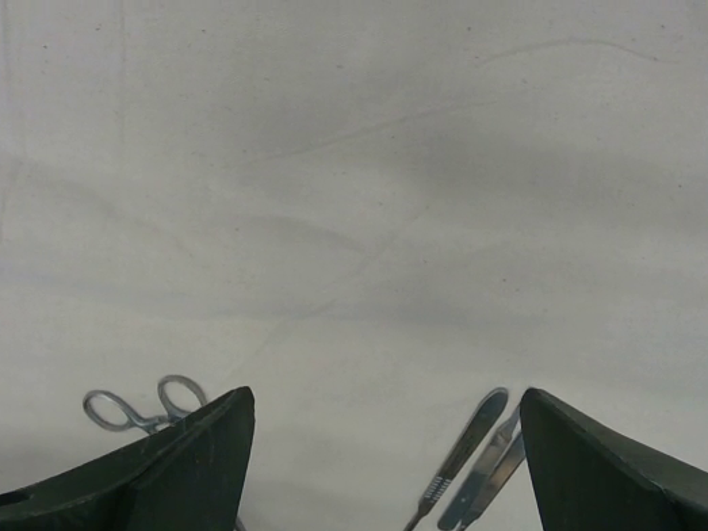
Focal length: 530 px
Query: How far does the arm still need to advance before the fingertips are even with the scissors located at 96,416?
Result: Roughly 6.7 centimeters ahead of the tips.
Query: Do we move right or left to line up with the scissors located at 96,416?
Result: Left, I think.
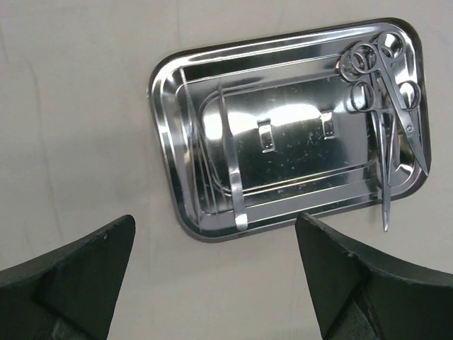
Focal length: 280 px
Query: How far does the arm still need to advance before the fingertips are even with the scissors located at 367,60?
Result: Roughly 15.9 centimeters ahead of the tips.
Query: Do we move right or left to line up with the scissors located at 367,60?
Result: Right, I think.
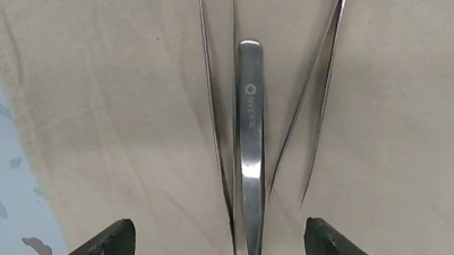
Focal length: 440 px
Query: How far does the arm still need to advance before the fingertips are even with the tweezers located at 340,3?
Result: Roughly 7.3 centimeters ahead of the tips.
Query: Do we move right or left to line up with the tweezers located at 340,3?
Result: Right, I think.
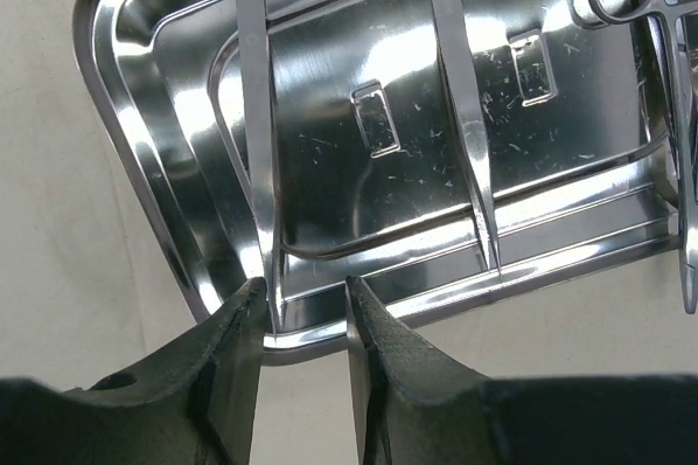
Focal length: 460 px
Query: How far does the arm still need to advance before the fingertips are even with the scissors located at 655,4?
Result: Roughly 7.2 centimeters ahead of the tips.
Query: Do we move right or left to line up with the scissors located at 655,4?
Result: Right, I think.
